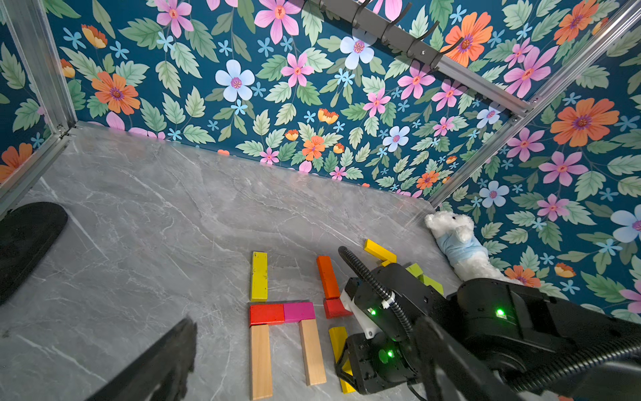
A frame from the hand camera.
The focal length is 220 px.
| pixel <91, 344> z distance from camera (mm) | 292 |
| pixel <468, 72> z distance from camera (mm) | 555 |
| pixel <569, 227> z distance from camera (mm) | 601 |
